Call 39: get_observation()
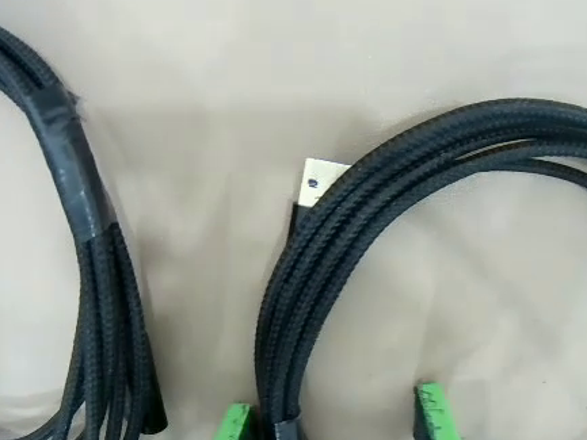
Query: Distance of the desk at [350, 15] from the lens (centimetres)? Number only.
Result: 12.1
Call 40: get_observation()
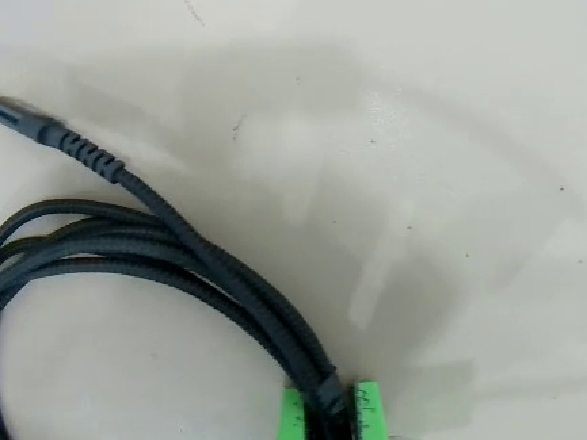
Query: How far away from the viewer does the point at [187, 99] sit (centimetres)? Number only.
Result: 12.8
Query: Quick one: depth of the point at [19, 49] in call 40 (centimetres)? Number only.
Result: 12.4
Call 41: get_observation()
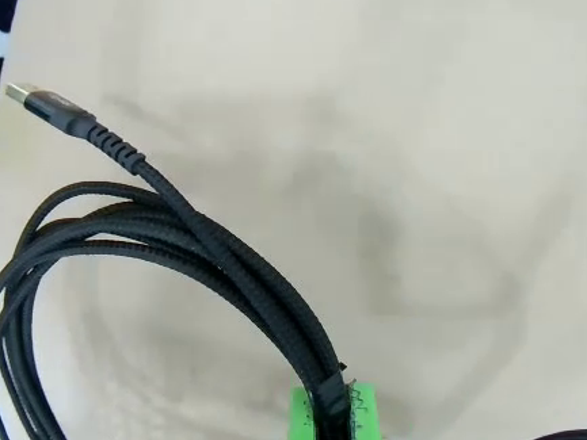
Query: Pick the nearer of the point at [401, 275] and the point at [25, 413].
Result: point at [25, 413]
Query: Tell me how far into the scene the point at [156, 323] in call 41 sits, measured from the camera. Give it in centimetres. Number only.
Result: 29.0
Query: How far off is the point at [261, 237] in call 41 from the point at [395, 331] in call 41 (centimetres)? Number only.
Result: 9.6
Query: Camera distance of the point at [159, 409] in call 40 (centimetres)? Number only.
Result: 15.4
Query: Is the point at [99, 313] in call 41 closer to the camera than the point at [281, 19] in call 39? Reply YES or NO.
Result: NO
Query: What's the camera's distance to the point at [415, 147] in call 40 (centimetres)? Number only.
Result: 13.1
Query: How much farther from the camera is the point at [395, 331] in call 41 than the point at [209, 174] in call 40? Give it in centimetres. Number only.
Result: 14.6
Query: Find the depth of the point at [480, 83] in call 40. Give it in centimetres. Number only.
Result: 12.6
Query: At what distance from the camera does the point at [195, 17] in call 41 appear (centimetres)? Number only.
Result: 24.4
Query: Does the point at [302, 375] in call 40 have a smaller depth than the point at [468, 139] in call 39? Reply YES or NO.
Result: NO
